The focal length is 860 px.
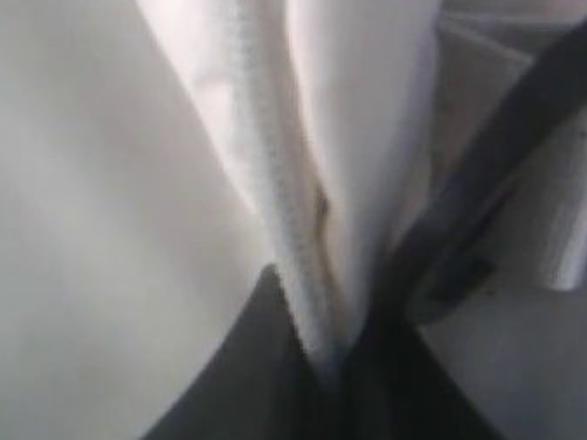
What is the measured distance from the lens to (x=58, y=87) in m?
0.152

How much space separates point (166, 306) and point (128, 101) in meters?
0.037

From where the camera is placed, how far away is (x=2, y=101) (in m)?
0.155

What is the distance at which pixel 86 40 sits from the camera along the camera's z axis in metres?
0.150

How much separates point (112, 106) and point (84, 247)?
0.086ft

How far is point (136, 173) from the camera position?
0.503 feet

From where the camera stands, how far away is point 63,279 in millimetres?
160

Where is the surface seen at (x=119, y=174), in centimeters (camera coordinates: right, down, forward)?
(-3.1, -0.8, 15.4)

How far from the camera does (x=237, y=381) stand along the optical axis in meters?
0.089

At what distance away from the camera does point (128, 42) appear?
148 millimetres

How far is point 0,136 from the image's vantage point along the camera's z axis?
0.513 feet

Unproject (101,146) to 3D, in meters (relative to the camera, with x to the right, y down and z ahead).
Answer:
(-0.034, -0.013, 0.153)

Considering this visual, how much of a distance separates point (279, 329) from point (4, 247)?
8.1cm

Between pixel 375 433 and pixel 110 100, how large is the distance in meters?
0.090

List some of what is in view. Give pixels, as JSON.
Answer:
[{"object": "black D-ring", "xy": [521, 145]}]
